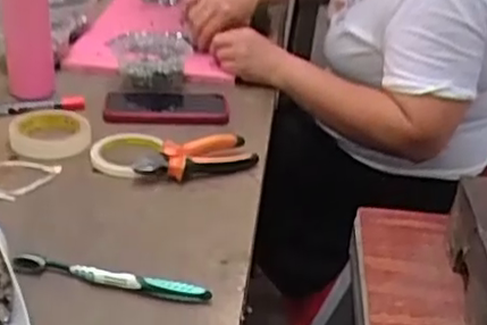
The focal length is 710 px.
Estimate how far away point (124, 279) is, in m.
0.633
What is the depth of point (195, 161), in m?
0.815
